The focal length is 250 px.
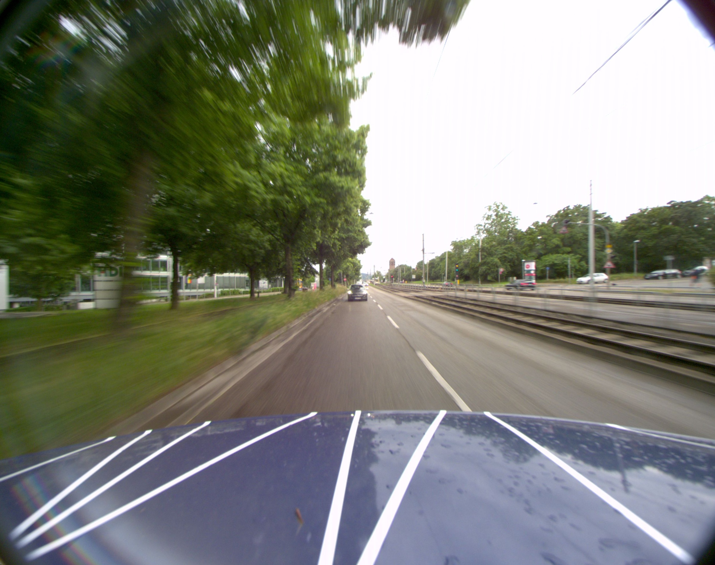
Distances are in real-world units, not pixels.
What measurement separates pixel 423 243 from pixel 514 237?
81.9 feet

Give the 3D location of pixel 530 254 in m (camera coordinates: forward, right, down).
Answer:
(49.36, 33.63, -6.02)

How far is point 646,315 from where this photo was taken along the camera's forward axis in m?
8.73

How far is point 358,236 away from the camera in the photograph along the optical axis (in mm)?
22273

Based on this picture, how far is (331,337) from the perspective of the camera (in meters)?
7.63

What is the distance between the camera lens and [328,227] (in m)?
14.4

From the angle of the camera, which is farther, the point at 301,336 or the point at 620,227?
the point at 620,227

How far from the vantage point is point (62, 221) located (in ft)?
30.1

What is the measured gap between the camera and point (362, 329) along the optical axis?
873 cm

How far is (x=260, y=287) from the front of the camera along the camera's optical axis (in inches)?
2503

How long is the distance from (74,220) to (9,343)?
432 centimetres

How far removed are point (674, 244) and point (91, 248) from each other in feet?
251

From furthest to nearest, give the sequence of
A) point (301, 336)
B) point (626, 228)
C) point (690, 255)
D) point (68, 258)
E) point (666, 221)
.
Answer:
point (626, 228) → point (666, 221) → point (690, 255) → point (68, 258) → point (301, 336)

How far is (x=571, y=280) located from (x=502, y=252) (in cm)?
1222

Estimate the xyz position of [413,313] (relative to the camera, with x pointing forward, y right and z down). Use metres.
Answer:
(12.00, 2.59, 1.35)

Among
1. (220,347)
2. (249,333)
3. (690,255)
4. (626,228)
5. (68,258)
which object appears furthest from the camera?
(626,228)

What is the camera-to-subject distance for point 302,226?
13.8 m

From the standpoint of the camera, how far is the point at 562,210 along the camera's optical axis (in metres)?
50.9

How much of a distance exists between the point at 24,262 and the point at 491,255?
195ft

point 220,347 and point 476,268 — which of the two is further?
point 476,268

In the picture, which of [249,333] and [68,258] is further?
[68,258]

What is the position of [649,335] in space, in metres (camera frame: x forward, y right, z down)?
(6.39, 7.40, 1.27)

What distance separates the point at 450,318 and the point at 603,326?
453 centimetres
